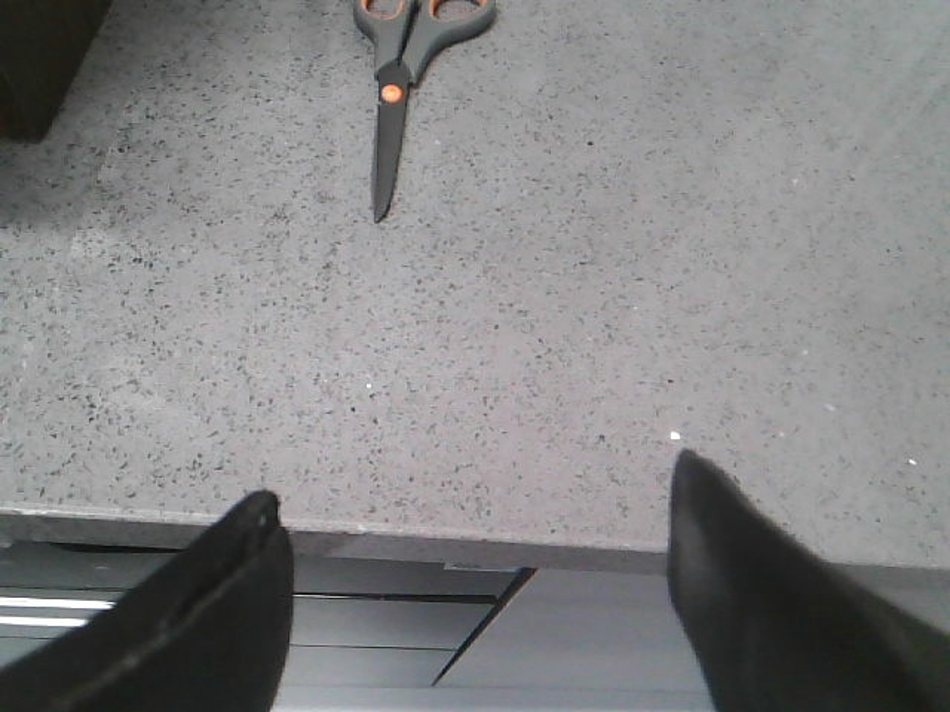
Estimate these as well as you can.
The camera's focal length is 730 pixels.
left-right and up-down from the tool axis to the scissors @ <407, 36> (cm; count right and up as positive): [-4.1, 8.5]
